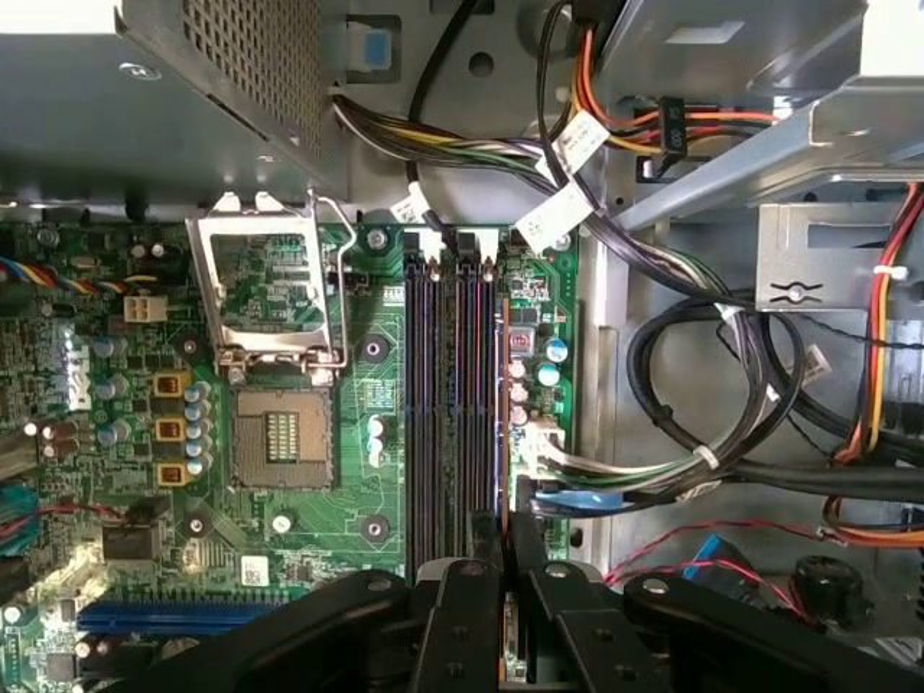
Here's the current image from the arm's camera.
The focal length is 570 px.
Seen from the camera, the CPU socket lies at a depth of 231mm.
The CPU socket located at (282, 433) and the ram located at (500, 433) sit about 88mm from each other.
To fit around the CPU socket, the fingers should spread 39mm.
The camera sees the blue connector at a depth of 215mm.
